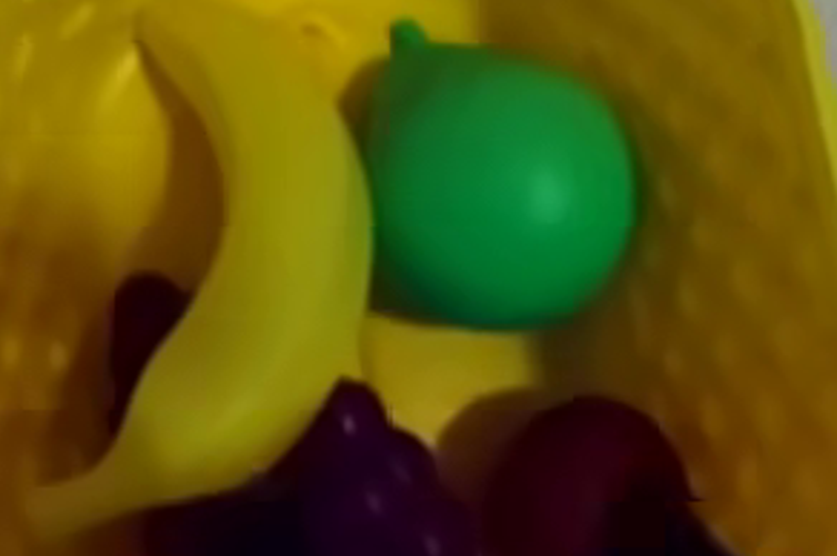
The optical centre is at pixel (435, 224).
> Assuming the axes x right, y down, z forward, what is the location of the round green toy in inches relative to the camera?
(0.6, -0.6, 10.1)
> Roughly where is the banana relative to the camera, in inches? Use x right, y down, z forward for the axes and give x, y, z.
(-1.5, -1.0, 10.3)
